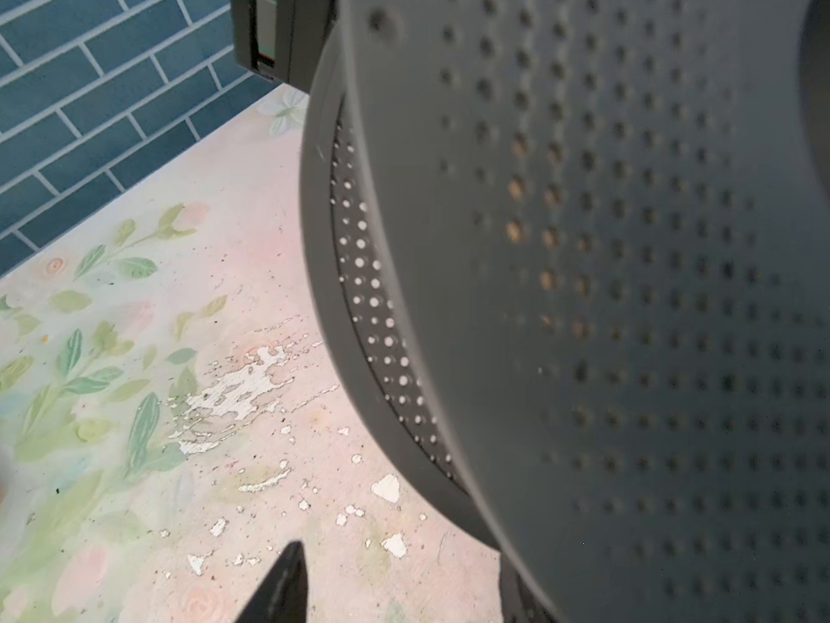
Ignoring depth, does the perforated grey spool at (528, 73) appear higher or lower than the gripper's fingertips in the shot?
In the shot, the perforated grey spool at (528, 73) appears higher than the gripper's fingertips.
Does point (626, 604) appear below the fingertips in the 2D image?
Yes.
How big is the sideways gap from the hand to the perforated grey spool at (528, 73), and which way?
Just about 0.016 m right.
